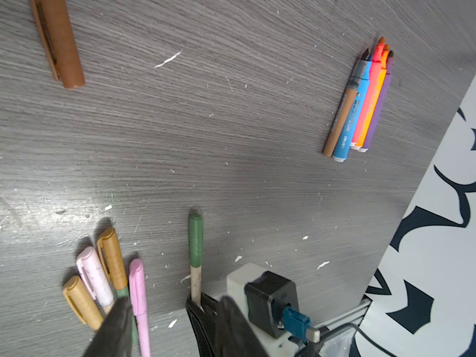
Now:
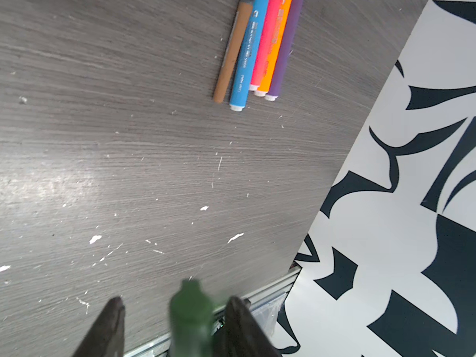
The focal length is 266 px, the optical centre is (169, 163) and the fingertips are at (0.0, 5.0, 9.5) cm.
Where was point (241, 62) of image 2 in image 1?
[346, 127]
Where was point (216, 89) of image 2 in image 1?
[326, 147]
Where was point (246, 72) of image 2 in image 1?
[349, 134]
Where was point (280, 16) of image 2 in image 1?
[374, 94]
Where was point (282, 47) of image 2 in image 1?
[374, 114]
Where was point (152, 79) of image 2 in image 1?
[290, 144]
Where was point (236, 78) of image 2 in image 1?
[341, 138]
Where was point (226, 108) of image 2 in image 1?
[331, 159]
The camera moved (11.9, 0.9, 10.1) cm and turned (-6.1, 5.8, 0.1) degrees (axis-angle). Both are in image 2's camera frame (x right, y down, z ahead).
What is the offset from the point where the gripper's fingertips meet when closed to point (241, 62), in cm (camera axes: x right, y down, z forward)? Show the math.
In image 1: (346, 127)
Lens distortion: small
Corrected for the turn = (346, 127) rotated by (6.1, -5.8, -0.1) degrees = (312, 100)
Disparity in x = 312 - 241 = 71 px
Pixels from centre = 312 - 169 = 143 px
Depth = (focal length * move right - pixels from centre * move ahead) / disparity = (266 * 11.9 - 143 * 10.1) / 71 = (3165.4 - 1444.3) / 71 = 1721.1 / 71 = 24.2 cm
Right of the camera: about 6.5 cm
Down from the camera: about -8.6 cm
Offset = (right, down, depth) - fingertips = (6.5, -8.6, 24.2) - (0.0, 5.0, 9.5) = (6.5, -13.6, 14.7) cm
Between the fingers? no
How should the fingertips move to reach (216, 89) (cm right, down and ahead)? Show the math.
In image 1: (326, 147)
Lens distortion: small
Corrected for the turn = (326, 147) rotated by (6.1, -5.8, -0.1) degrees = (293, 120)
Disparity in x = 293 - 216 = 77 px
Pixels from centre = 293 - 169 = 124 px
Depth = (focal length * move right - pixels from centre * move ahead) / disparity = (266 * 11.9 - 124 * 10.1) / 77 = (3165.4 - 1252.4) / 77 = 1913 / 77 = 24.8 cm
Right of the camera: about 4.4 cm
Down from the camera: about -6.5 cm
Offset = (right, down, depth) - fingertips = (4.4, -6.5, 24.8) - (0.0, 5.0, 9.5) = (4.4, -11.5, 15.3) cm
Between the fingers? no
